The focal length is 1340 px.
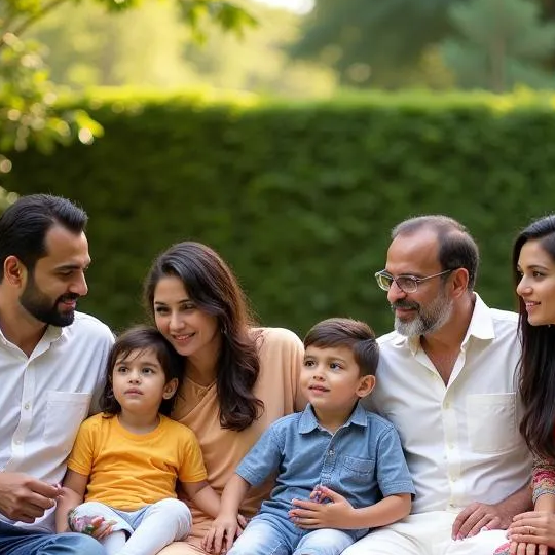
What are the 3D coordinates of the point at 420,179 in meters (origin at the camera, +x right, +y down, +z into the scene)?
(1.38, -0.94, 12.96)

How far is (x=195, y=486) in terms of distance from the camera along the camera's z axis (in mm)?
5299

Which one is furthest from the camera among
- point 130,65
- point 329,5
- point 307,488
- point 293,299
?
point 130,65

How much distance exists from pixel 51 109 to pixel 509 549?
875cm

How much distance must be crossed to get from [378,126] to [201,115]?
5.61 ft

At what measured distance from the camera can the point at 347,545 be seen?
4.99m

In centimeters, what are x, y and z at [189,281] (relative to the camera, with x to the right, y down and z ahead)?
(-34, 1, 522)

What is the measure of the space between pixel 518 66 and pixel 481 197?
9566 millimetres

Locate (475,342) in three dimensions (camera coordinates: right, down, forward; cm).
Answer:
(78, 26, 526)

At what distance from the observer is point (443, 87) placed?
31.3 m

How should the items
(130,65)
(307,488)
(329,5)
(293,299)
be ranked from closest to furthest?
1. (307,488)
2. (293,299)
3. (329,5)
4. (130,65)

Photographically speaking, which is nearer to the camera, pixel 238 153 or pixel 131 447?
pixel 131 447

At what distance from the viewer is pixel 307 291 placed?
13.0m

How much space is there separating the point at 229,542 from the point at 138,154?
848cm

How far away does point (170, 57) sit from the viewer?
4220 cm

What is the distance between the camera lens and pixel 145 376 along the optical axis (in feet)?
17.0

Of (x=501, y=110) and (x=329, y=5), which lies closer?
(x=501, y=110)

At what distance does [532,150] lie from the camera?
12965 mm

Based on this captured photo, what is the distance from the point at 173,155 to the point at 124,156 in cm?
47

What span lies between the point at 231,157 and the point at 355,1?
655 inches

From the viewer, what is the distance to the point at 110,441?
516cm

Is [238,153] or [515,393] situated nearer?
[515,393]

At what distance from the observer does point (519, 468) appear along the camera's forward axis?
5.22m
